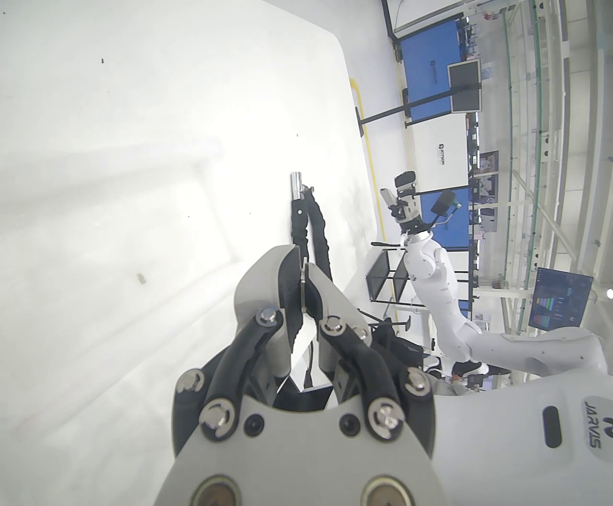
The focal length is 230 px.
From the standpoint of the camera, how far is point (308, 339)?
46.9cm

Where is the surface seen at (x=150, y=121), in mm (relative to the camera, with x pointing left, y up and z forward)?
(155, 143, 223)

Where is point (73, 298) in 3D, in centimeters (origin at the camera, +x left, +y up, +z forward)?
(17.6, -2.8, 16.6)

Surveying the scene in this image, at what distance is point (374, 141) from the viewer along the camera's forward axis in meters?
3.02

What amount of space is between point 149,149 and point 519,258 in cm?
600.8

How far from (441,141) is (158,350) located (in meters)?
4.69

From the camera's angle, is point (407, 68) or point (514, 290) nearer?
point (407, 68)

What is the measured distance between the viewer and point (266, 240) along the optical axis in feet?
1.20

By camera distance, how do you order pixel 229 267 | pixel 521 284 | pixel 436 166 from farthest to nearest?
pixel 521 284 > pixel 436 166 > pixel 229 267

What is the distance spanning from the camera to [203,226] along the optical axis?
0.26 metres

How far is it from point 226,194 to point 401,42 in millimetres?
4693

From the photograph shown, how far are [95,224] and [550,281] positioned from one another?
505.4 cm

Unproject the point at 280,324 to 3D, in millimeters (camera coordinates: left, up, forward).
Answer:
(8, -25, 90)

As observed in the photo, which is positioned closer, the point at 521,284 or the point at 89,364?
the point at 89,364

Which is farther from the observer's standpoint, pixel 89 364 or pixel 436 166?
pixel 436 166

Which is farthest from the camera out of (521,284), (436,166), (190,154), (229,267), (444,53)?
(521,284)

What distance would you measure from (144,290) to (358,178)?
625mm

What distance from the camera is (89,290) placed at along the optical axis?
0.17 metres

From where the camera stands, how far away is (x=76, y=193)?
17.2 cm

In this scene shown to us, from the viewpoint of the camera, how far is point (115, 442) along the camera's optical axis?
19.7 cm

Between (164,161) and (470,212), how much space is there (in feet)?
15.96

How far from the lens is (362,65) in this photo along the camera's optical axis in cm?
253.9

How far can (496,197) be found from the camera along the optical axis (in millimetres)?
4112
